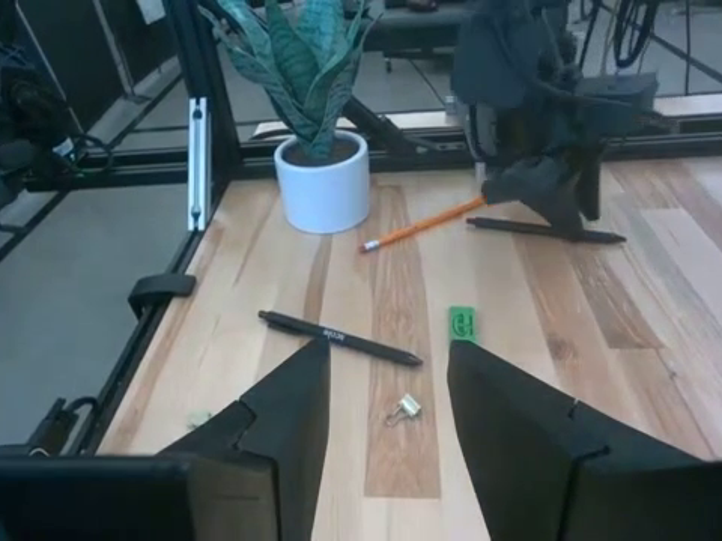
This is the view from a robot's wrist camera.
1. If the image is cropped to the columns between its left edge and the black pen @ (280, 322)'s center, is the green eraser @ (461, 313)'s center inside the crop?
no
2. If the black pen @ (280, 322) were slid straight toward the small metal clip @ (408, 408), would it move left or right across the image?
right
